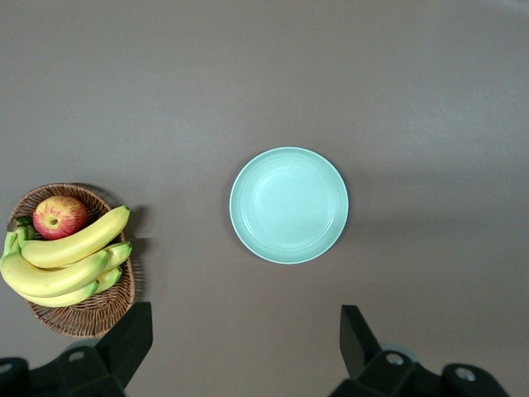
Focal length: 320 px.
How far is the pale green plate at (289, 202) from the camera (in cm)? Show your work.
Physical size ≈ 19.8 cm
Opposite edges: (230, 205), (348, 205)
Size in the image = 348 - 230 = 118 px
Depth = focal length · physical size / size in the image = 320 · 19.8 / 118 = 53.7 cm
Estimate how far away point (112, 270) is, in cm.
53.9
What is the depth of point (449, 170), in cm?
54.8
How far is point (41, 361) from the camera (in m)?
0.610
